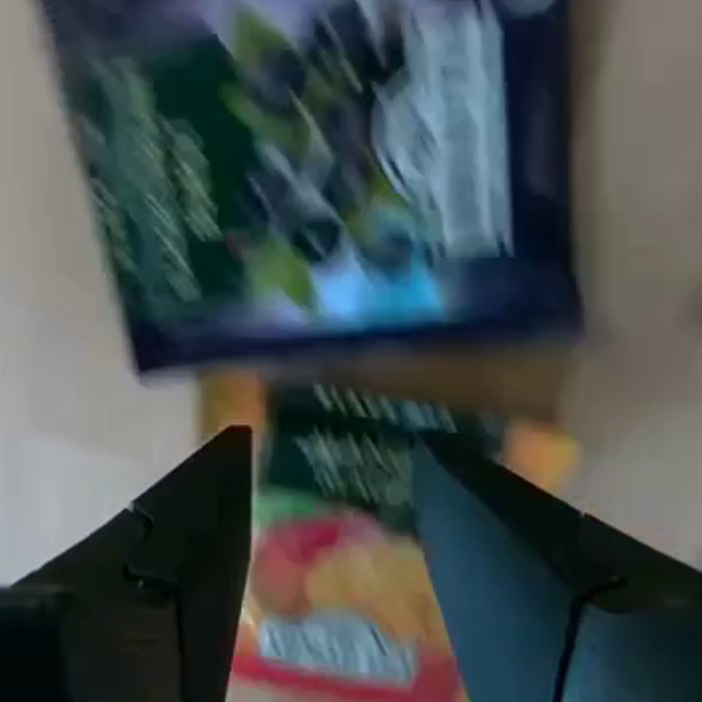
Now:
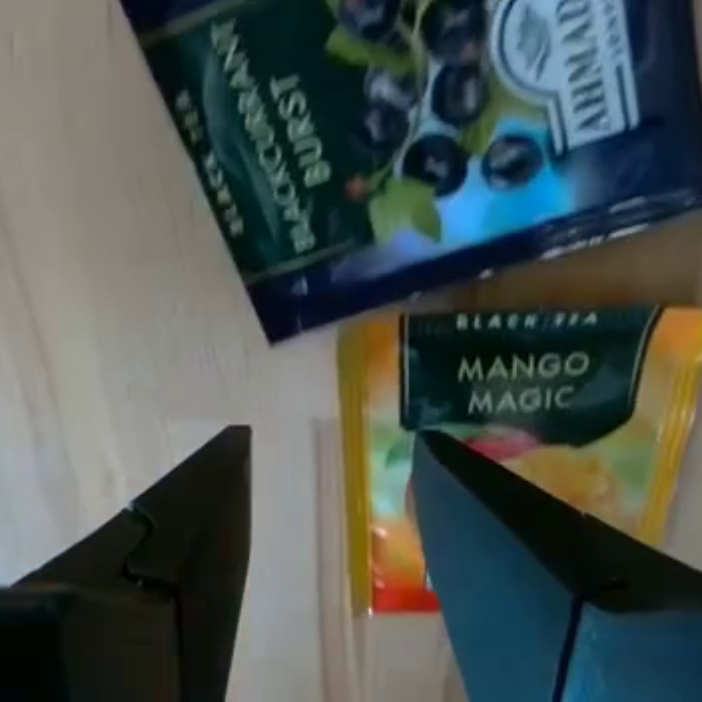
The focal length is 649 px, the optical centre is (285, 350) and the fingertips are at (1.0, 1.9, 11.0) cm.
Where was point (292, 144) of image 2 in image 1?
[186, 195]
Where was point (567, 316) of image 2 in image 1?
[422, 413]
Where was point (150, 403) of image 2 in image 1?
[21, 417]
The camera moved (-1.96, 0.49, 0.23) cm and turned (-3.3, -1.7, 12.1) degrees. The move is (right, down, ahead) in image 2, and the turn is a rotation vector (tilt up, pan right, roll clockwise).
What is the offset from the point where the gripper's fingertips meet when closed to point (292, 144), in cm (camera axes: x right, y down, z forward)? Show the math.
In image 1: (186, 195)
Lens distortion: small
Without the rotation = (186, 195) rotated by (3.3, 1.7, -12.1) degrees = (170, 179)
Disparity in x = 170 - 292 = -122 px
Pixels from centre = 170 - 285 = -115 px
Depth = (focal length * move right - pixels from centre * move ahead) / disparity = (649 * (-1.96) - (-115) * 0.23) / (-122) = (-1272.04 - (-26.45)) / (-122) = -1245.59 / (-122) = 10.2 cm
Right of the camera = (x - centre x) * depth / focal length = (292 - 285) * 10.2 / 649 = 0.1 cm
Down from the camera = (y - centre y) * depth / focal length = (144 - 350) * 10.2 / 649 = -3.2 cm
From the fingertips = (right, down, depth) - fingertips = (0.1, -3.2, 10.2) - (1.0, 1.9, 11.0) = (-0.9, -5.1, -0.8) cm
Between the fingers? no
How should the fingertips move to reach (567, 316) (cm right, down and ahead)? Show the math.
In image 1: (422, 413)
Lens distortion: small
Without the rotation = (422, 413) rotated by (3.3, 1.7, -12.1) degrees = (448, 344)
Disparity in x = 448 - 567 = -119 px
Pixels from centre = 448 - 285 = 163 px
Depth = (focal length * move right - pixels from centre * move ahead) / disparity = (649 * (-1.96) - 163 * 0.23) / (-119) = (-1272.04 - 37.49) / (-119) = -1309.53 / (-119) = 11.0 cm
Right of the camera = (x - centre x) * depth / focal length = (567 - 285) * 11.0 / 649 = 4.8 cm
Down from the camera = (y - centre y) * depth / focal length = (316 - 350) * 11.0 / 649 = -0.6 cm
From the fingertips = (right, down, depth) - fingertips = (4.8, -0.6, 11.0) - (1.0, 1.9, 11.0) = (3.8, -2.5, 0.0) cm
Between the fingers? no
